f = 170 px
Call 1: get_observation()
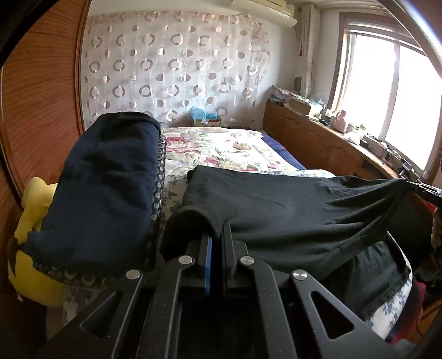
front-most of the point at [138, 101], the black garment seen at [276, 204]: the black garment seen at [276, 204]
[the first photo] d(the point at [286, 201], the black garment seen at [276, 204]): 22 millimeters
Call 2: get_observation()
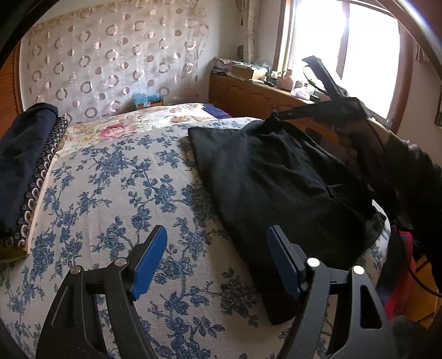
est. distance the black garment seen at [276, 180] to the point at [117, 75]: 1892 millimeters
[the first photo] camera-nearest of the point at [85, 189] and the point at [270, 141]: the point at [85, 189]
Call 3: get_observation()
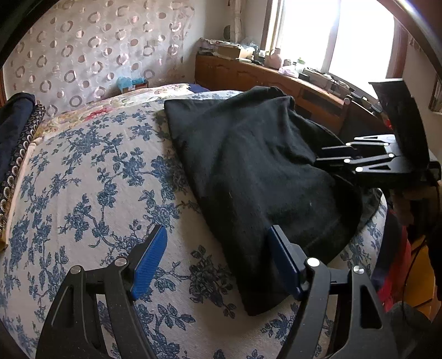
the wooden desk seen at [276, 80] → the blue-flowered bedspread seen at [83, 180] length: 1438 millimeters
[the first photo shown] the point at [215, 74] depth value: 1593 millimeters
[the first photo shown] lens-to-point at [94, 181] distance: 183 millimeters
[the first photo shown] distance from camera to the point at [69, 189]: 163 millimeters
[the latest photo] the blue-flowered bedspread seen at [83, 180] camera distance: 165 millimeters
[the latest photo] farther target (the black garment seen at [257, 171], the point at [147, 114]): the point at [147, 114]
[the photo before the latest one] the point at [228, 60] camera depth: 1569 millimeters
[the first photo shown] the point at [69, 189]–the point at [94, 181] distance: 40 millimeters
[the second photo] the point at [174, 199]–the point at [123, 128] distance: 927 millimeters
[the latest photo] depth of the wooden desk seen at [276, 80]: 1128 millimeters
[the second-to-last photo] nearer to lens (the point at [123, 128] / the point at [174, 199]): the point at [174, 199]
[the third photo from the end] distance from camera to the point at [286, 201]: 222 millimeters
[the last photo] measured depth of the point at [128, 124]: 255 millimeters
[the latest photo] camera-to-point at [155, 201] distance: 160 millimeters
